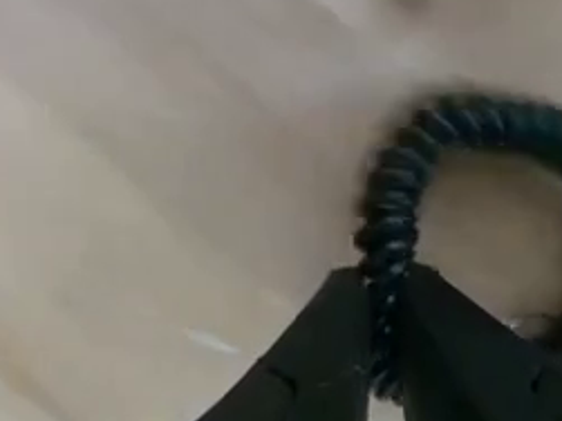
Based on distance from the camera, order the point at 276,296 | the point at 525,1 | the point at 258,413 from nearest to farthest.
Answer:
the point at 258,413 < the point at 525,1 < the point at 276,296

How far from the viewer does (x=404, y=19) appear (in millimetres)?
110

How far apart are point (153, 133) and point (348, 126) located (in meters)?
0.033

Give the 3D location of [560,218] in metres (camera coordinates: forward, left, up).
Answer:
(0.113, -0.044, -0.001)

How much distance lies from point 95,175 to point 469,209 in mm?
64

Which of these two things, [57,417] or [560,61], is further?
[57,417]

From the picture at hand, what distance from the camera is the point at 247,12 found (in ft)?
0.378

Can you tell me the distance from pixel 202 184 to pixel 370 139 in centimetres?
3.0

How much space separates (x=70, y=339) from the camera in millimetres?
139

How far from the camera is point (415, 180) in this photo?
113 mm

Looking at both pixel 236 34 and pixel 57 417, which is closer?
pixel 236 34

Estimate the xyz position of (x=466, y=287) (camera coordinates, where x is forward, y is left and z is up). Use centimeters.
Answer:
(11.9, -3.1, -1.3)

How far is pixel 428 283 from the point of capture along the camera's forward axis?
99 mm

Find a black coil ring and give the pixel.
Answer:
(511, 227)

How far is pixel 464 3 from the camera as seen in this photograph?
10.7cm

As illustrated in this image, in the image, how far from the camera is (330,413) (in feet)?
0.215

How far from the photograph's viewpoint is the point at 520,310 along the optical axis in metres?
0.118

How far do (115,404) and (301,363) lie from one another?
7.6 centimetres
